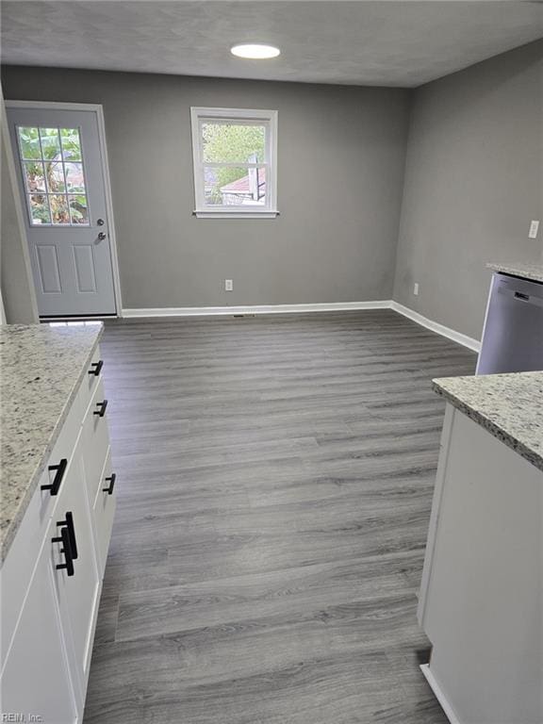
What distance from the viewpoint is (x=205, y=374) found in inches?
142

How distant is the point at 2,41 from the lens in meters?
3.43

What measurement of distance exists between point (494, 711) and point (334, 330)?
3885 mm

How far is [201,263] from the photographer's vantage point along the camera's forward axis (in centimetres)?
510

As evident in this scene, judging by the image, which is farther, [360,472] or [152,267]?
[152,267]

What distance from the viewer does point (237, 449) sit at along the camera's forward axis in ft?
8.51

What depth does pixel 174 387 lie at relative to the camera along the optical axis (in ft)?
11.1

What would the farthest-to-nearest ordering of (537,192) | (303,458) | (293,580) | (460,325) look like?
(460,325)
(537,192)
(303,458)
(293,580)

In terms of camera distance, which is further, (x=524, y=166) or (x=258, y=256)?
(x=258, y=256)

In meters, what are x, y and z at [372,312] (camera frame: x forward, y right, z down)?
(5.50, 1.21, -0.59)

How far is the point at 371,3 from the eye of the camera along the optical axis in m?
2.62

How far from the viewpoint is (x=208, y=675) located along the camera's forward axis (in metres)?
1.39

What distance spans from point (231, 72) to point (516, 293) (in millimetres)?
3274

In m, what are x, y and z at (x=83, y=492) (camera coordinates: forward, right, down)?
(1.31, -0.53, 0.37)

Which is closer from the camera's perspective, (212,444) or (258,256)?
(212,444)

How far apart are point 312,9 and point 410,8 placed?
1.89 feet

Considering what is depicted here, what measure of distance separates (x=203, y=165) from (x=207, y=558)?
4.13 meters

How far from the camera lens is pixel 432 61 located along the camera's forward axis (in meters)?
3.86

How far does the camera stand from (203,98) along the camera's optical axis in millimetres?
4570

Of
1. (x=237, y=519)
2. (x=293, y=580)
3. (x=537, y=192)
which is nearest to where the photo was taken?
(x=293, y=580)

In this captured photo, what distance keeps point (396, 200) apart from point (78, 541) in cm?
513

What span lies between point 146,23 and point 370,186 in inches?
116

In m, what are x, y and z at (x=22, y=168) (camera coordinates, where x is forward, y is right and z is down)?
(4.50, -2.43, -1.89)
